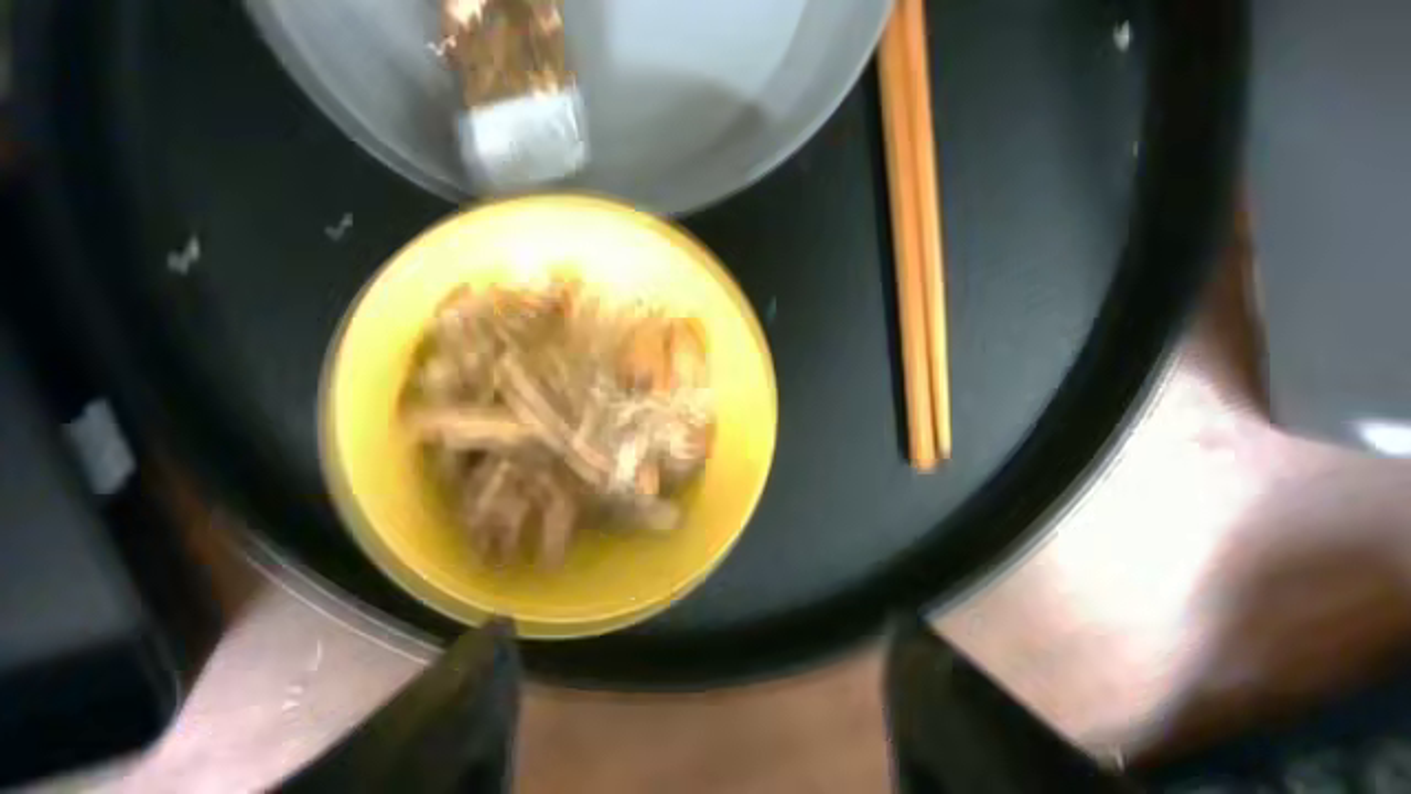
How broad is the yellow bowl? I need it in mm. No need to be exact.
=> 127
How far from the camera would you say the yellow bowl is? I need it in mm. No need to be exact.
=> 212
